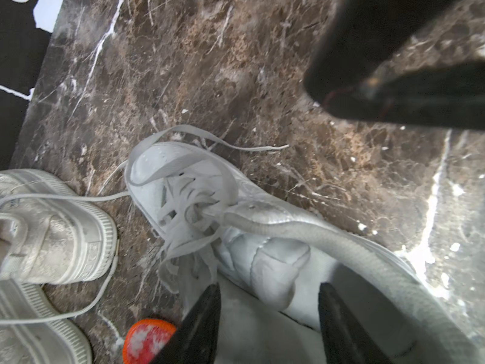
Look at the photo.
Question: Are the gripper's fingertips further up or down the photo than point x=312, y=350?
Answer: up

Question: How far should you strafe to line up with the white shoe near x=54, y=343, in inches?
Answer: left by 9.8 inches

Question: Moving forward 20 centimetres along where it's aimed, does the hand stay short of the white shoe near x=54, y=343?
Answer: no

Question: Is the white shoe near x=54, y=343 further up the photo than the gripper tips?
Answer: no

